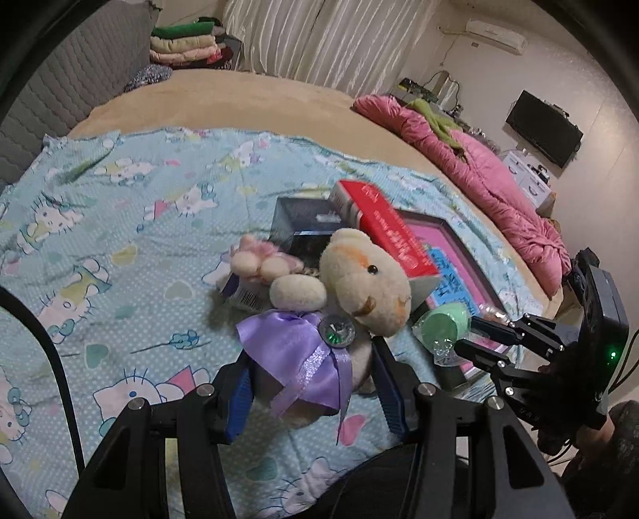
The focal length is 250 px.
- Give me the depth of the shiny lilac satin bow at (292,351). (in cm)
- Close to 9.3 cm.
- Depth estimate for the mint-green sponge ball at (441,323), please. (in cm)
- About 20.1 cm.
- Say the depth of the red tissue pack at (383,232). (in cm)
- Looks like 26.2 cm.
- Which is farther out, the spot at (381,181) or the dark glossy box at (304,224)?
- The spot at (381,181), it's more distant.
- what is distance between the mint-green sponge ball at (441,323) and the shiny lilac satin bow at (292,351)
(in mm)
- Looks like 165 mm.
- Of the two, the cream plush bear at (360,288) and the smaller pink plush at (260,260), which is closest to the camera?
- The cream plush bear, by the look of it.
